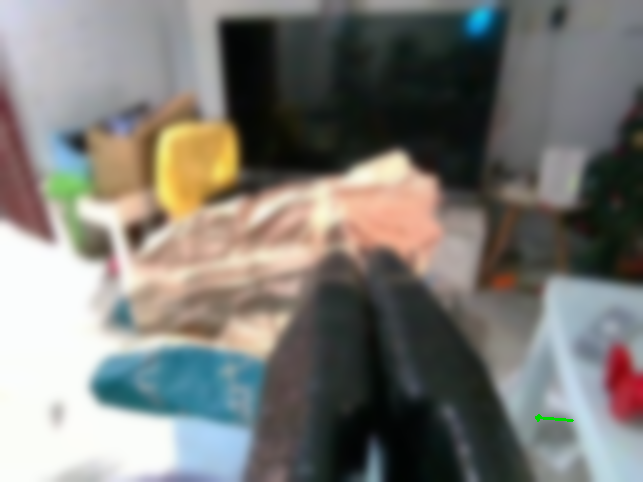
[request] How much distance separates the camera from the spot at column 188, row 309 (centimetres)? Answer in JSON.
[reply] {"value_cm": 12.1}
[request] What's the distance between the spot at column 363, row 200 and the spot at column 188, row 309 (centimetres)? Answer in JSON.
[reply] {"value_cm": 6.5}
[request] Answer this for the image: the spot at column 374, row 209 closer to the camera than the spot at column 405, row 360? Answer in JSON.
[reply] {"value": false}
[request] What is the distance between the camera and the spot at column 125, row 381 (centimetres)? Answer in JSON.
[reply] {"value_cm": 10.9}
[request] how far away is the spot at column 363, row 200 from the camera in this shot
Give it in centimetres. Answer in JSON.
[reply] {"value_cm": 13.5}
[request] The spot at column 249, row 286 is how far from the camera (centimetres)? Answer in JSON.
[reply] {"value_cm": 12.2}
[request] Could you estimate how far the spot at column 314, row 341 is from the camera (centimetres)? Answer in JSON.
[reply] {"value_cm": 6.1}
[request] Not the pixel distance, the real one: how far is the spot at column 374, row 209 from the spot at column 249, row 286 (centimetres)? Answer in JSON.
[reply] {"value_cm": 4.7}
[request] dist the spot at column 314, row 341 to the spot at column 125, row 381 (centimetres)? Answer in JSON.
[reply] {"value_cm": 7.4}
